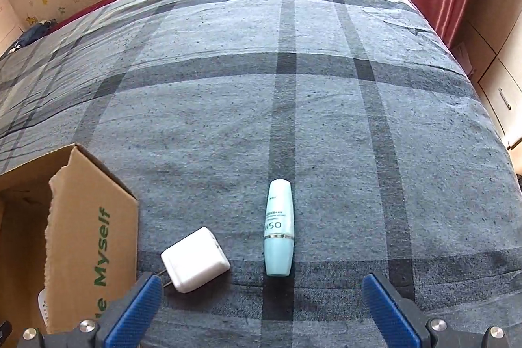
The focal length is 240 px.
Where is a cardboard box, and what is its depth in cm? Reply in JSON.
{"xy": [57, 221], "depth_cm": 11.9}
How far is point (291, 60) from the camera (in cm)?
31.3
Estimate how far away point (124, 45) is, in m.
0.38
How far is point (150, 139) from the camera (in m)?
0.27
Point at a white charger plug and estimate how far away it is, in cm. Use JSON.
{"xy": [195, 260], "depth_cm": 19.9}
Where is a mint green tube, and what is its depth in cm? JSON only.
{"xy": [278, 217], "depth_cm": 21.0}
